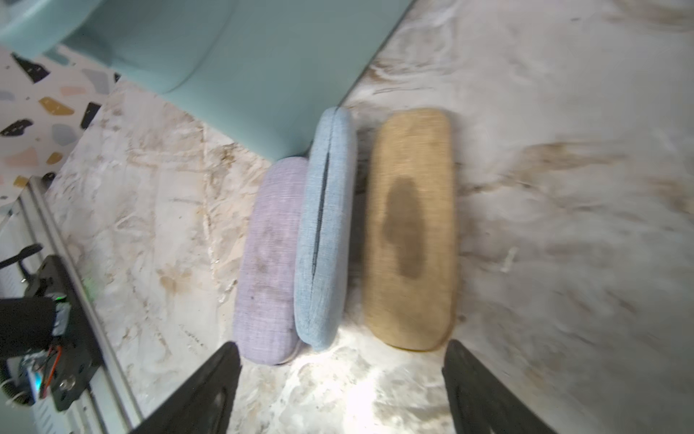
What's the distance to the tan case at [411, 233] from the camera position?
Answer: about 6.2 inches
What's the distance to the point at [154, 116] from the camera position?
Answer: about 13.9 inches
What's the distance to the light blue case at [323, 233] from the camera position?
Answer: about 6.0 inches
What's the distance to the lavender case at [268, 259] from the camera position?
Answer: about 7.5 inches
What's the distance to the point at [582, 104] from the camera position?
Answer: about 6.7 inches
What's the distance to the point at [628, 205] from the camera position?
Answer: about 5.9 inches
